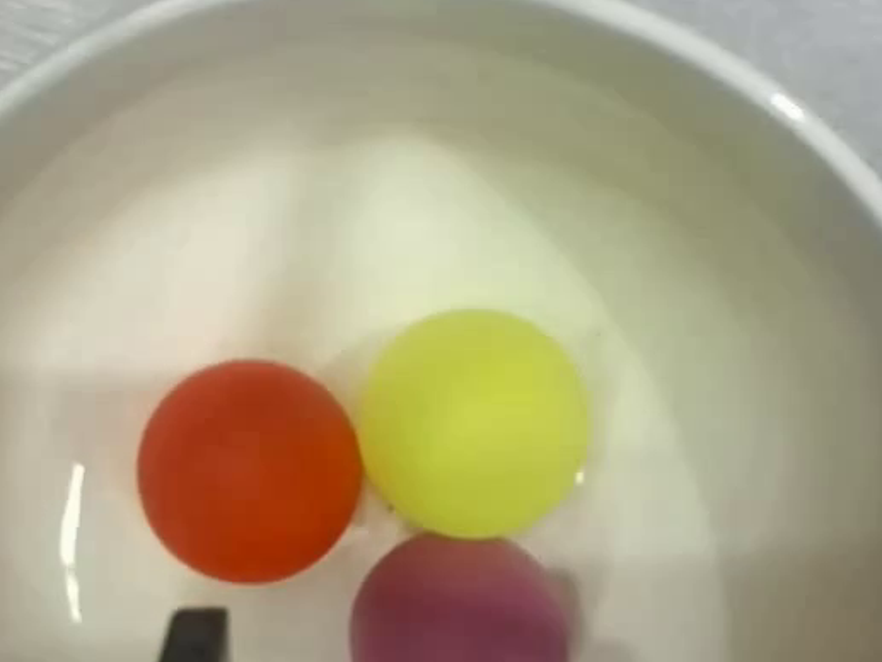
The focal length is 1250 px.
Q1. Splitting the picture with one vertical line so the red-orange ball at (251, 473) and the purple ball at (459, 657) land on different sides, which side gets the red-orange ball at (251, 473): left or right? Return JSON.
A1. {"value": "left"}

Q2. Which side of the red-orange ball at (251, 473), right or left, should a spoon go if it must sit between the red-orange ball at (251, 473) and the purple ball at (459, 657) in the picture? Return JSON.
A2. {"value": "right"}

